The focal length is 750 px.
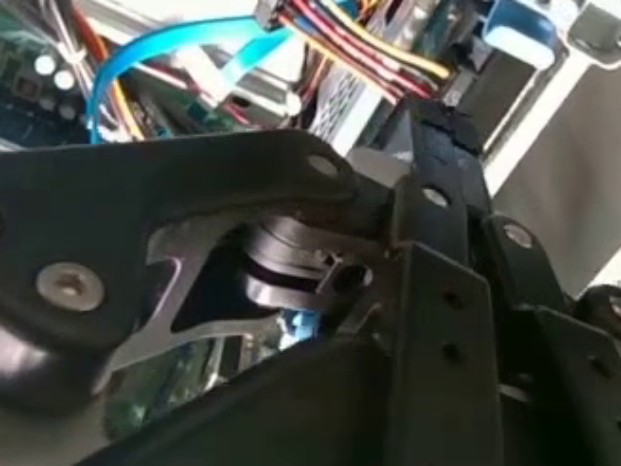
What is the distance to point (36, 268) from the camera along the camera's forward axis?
0.075 metres

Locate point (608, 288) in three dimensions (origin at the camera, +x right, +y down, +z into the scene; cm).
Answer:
(4.9, 0.9, 12.1)

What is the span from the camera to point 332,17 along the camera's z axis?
0.176m

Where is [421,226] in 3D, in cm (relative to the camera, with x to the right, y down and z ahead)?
(1.7, -0.1, 11.6)

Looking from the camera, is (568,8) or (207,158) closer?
(207,158)

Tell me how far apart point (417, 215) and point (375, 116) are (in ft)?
0.272

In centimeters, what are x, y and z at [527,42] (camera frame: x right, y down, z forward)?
(4.9, -4.3, 16.4)

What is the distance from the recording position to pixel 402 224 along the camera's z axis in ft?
0.370

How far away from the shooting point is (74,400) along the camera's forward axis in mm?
74

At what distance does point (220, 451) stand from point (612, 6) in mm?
131

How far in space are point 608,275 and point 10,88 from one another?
0.264 meters

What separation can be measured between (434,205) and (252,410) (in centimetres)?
6.1

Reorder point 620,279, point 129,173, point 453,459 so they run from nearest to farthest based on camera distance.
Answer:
point 453,459
point 129,173
point 620,279

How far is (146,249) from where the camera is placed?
84mm

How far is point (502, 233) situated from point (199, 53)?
0.596 feet

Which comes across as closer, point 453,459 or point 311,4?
point 453,459

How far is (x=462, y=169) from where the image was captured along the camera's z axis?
0.463 ft

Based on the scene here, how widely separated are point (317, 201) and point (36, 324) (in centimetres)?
5.1

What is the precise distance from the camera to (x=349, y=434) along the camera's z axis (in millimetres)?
76

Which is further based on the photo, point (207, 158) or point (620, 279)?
point (620, 279)

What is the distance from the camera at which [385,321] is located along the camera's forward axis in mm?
90

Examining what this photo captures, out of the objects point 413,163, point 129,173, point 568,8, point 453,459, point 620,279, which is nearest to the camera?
point 453,459

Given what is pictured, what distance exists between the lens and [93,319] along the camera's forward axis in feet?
0.239
